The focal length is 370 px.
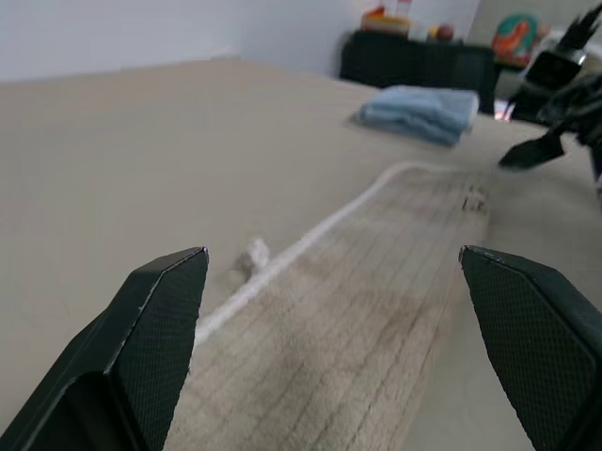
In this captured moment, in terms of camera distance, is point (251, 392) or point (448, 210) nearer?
point (251, 392)

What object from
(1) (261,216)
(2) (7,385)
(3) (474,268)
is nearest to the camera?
(3) (474,268)

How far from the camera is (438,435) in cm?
15.2

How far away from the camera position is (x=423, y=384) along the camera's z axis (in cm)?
17.1

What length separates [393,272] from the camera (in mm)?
236

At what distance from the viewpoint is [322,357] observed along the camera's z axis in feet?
0.586

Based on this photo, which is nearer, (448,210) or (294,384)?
(294,384)

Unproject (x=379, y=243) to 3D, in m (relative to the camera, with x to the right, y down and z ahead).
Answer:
(0.056, 0.012, 0.267)

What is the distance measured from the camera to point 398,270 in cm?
23.9

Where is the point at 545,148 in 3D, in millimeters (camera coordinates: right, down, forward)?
(269, -88, 406)

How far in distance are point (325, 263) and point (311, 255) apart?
0.50 inches

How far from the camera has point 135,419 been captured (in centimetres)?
6.1

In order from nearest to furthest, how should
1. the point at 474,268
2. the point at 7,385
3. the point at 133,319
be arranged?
1. the point at 133,319
2. the point at 474,268
3. the point at 7,385

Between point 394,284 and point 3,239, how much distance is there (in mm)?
254

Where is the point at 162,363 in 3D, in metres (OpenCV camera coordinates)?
(-0.027, 0.026, 0.071)

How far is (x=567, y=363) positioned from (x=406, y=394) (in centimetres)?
11.6

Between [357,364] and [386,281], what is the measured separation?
0.066 m

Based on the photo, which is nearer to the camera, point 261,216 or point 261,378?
point 261,378

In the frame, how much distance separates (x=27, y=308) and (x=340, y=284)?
17.1 centimetres

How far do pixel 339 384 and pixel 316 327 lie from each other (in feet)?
0.116

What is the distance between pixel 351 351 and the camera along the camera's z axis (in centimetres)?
18.1

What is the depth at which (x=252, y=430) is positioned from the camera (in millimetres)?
146

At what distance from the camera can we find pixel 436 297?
22.0cm
